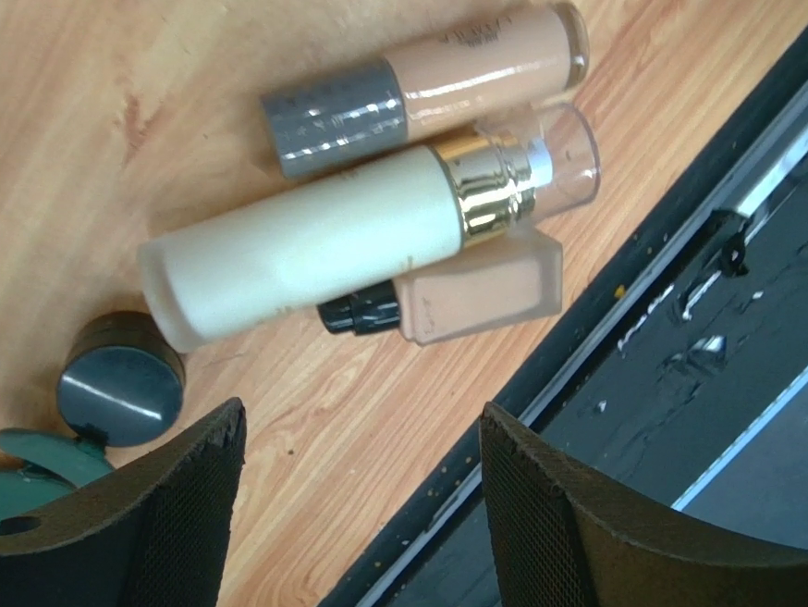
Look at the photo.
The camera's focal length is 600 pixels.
Sliding the black round compact away from the pinkish-beige tube? Push it right or left, as the camera sees it?
left
With a horizontal ruler's zero at the left edge of the photo, which has the smaller reading, the pinkish-beige tube or the black round compact?
the black round compact
In this photo, which edge of the squarish beige bottle at <487, 284> faces toward the cream bottle at <307, 256>: left or right?
left
If the gripper drifted off the squarish beige bottle at <487, 284> and ended up over the cream bottle at <307, 256>, which way did it drift, right or left?
left
